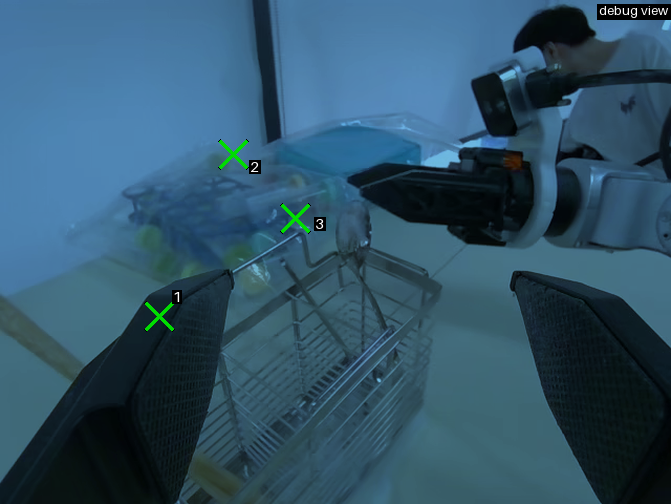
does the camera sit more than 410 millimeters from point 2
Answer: Yes
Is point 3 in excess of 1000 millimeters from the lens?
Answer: No
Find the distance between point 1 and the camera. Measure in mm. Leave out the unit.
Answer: 70
